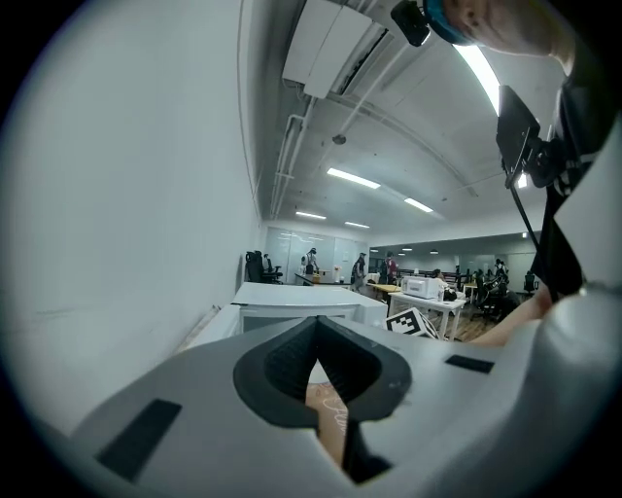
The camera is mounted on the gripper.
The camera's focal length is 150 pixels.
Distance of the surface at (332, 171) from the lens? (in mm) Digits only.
2523
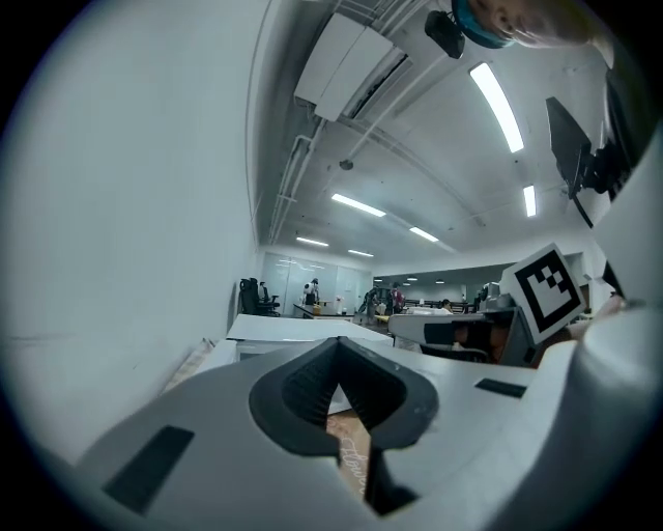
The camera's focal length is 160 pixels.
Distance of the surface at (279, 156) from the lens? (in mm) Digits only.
2516
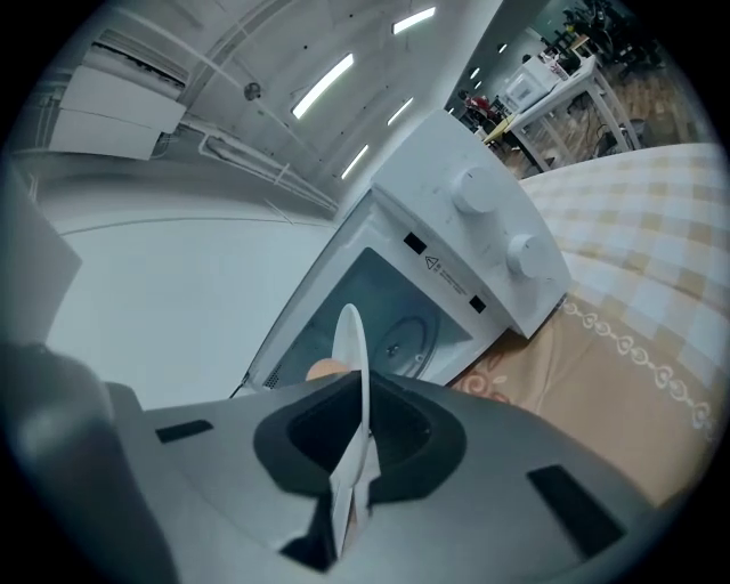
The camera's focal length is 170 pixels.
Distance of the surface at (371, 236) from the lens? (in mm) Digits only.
165
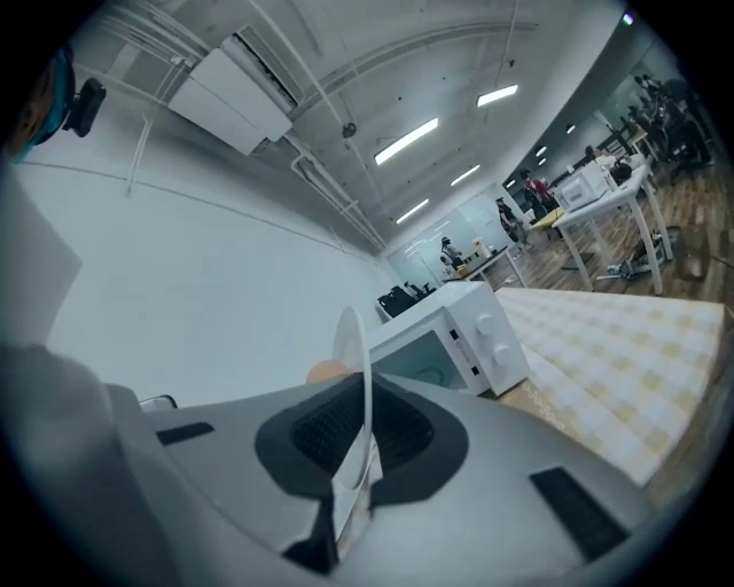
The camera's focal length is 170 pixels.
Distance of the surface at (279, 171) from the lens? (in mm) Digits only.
2009
